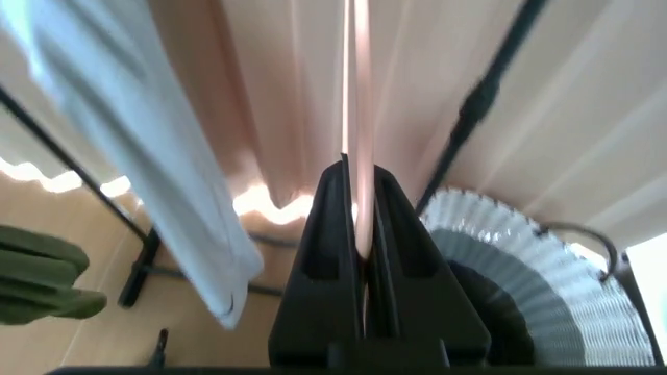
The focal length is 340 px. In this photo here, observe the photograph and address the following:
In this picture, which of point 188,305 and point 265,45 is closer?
point 265,45

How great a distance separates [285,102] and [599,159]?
714mm

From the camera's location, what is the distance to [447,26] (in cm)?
56.5

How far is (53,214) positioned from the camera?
111.3 cm

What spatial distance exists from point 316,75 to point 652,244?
1.040 meters

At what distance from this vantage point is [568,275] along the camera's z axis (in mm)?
696

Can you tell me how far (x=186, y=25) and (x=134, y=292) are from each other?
814 mm

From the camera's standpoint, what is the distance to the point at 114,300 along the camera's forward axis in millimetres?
997

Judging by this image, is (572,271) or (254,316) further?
(254,316)

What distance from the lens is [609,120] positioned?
0.657 meters

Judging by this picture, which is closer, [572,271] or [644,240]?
[572,271]

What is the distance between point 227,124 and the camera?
0.805 meters

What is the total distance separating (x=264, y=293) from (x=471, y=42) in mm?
849

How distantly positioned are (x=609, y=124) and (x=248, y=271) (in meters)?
0.821

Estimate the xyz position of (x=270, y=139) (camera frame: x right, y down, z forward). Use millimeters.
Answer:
(-146, -119, 829)

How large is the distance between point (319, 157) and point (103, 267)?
2.496 feet

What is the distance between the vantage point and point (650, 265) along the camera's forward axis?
91.0 cm

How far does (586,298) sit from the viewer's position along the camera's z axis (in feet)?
2.215

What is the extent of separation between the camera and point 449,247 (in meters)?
0.925

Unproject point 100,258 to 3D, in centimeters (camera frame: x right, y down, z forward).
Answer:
(-72.4, 22.5, 105.5)

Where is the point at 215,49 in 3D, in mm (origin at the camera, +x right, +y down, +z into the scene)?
(-210, -252, 614)
